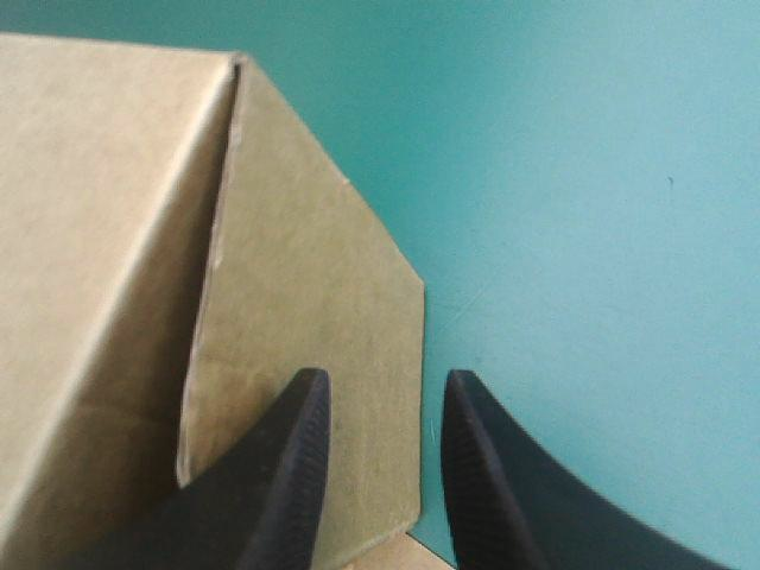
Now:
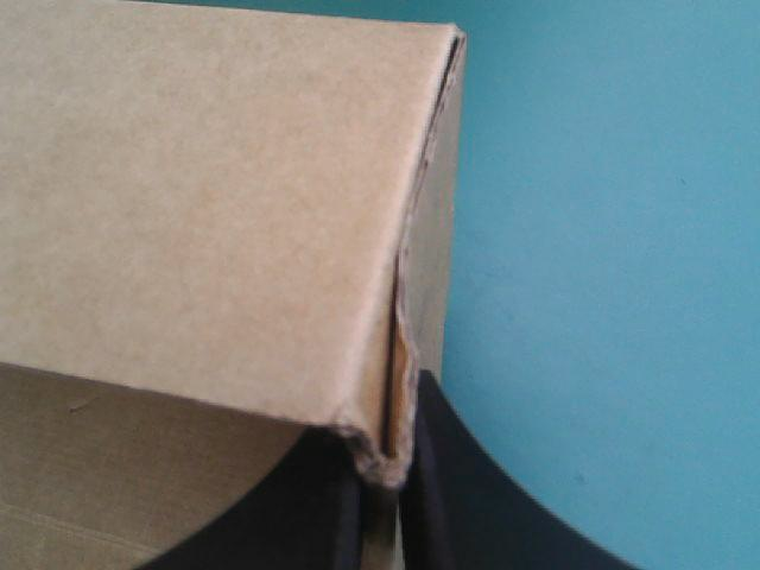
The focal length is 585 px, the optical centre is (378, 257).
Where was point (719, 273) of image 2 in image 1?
[729, 300]
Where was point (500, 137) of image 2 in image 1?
[460, 153]
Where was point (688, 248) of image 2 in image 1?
[688, 271]
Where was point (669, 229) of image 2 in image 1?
[664, 249]
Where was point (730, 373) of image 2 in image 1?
[751, 425]
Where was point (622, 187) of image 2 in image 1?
[605, 201]
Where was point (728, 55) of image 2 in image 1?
[726, 36]
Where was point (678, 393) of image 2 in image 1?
[686, 453]
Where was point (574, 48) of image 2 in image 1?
[541, 44]
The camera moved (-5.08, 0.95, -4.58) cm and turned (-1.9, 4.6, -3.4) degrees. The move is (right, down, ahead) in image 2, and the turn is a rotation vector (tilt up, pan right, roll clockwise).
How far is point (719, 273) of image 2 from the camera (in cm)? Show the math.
Same point in image 1: (729, 300)
Lens distortion: small
Corrected for the turn = (729, 300) rotated by (1.9, -4.6, 3.4) degrees = (665, 298)
Parallax in x = 665 - 719 = -54 px
Pixels from centre = 665 - 378 = 287 px
Depth = (focal length * move right - pixels from centre * move ahead) / parallax = (585 * (-5.08) - 287 * (-4.58)) / (-54) = (-2971.8 - (-1314.46)) / (-54) = -1657.34 / (-54) = 30.7 cm
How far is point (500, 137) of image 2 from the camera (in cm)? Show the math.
Same point in image 1: (460, 153)
Lens distortion: small
Corrected for the turn = (460, 153) rotated by (1.9, -4.6, 3.4) degrees = (419, 137)
Parallax in x = 419 - 500 = -81 px
Pixels from centre = 419 - 378 = 41 px
Depth = (focal length * move right - pixels from centre * move ahead) / parallax = (585 * (-5.08) - 41 * (-4.58)) / (-81) = (-2971.8 - (-187.78)) / (-81) = -2784.02 / (-81) = 34.4 cm
